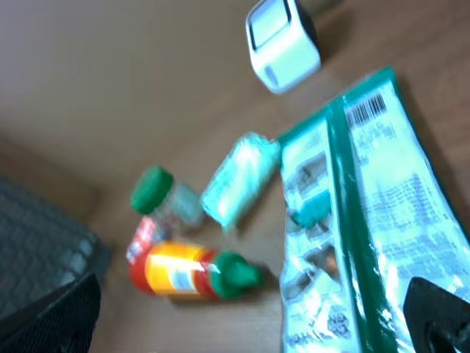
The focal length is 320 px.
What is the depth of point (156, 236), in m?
0.47
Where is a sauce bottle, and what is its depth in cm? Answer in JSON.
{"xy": [180, 271], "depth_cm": 30.6}
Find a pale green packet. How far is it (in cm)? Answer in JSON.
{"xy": [402, 240], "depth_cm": 19.2}
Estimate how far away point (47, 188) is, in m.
0.97
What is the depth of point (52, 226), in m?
0.56
